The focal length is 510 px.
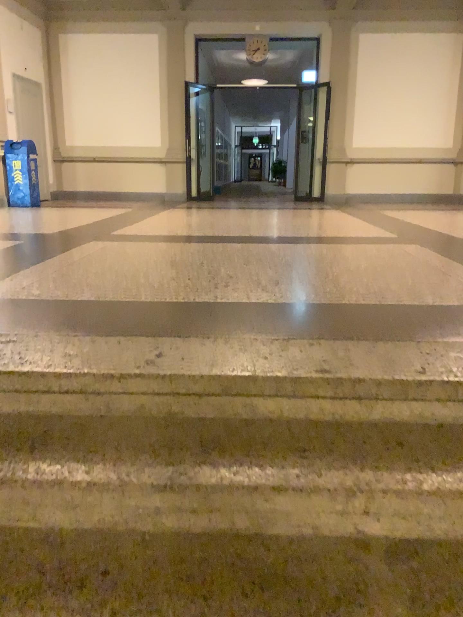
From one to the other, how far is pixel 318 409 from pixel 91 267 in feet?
6.58

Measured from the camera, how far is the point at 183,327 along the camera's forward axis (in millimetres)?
2016

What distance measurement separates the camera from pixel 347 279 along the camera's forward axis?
9.34 ft

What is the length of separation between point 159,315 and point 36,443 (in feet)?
2.64

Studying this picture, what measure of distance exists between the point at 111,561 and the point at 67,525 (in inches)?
7.4

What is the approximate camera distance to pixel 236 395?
157cm

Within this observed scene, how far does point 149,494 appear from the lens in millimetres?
1289

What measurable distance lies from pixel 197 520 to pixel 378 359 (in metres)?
0.79

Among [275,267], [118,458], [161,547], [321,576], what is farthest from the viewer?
[275,267]

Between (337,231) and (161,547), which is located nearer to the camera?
(161,547)

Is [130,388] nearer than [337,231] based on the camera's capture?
Yes

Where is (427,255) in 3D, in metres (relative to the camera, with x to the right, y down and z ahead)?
(1.42, -0.33, 3.70)

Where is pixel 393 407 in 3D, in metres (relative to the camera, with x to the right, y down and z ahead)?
(0.49, 0.32, 1.56)

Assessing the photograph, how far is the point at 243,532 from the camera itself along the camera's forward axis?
51.9 inches

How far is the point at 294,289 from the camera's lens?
8.54ft

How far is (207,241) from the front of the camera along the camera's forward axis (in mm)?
4074

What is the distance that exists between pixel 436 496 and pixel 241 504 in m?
0.49

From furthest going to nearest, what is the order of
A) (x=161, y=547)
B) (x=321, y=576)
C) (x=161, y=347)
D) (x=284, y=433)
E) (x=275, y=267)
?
(x=275, y=267)
(x=161, y=347)
(x=284, y=433)
(x=161, y=547)
(x=321, y=576)

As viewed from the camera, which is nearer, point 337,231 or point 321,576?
point 321,576

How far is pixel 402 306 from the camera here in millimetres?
2338

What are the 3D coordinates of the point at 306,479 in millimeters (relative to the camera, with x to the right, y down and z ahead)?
(189, 445, 1281)

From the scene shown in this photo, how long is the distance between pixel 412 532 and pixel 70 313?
1.52 metres

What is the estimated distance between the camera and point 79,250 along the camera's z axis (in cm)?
378
